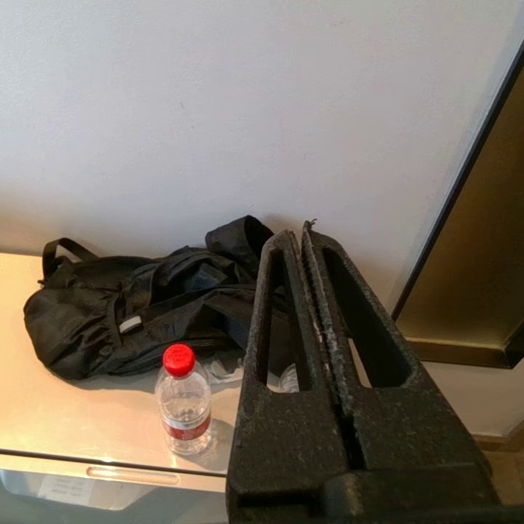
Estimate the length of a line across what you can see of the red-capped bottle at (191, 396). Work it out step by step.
Real size ≈ 5.6 cm
Edge pixels: (159, 404), (210, 392)
Size in pixels = √((210 − 159)² + (404 − 392)²) = 52 px
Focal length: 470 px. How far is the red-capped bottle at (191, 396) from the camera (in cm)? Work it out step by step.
Distance from the camera = focal length × real size / size in pixels = 470 × 5.6 / 52 = 50.6 cm
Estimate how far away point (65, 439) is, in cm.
62.3
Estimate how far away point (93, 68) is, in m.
0.564
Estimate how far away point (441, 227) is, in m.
0.696
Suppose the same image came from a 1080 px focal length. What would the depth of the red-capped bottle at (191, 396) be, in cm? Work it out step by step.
Distance from the camera = focal length × real size / size in pixels = 1080 × 5.6 / 52 = 116.3 cm
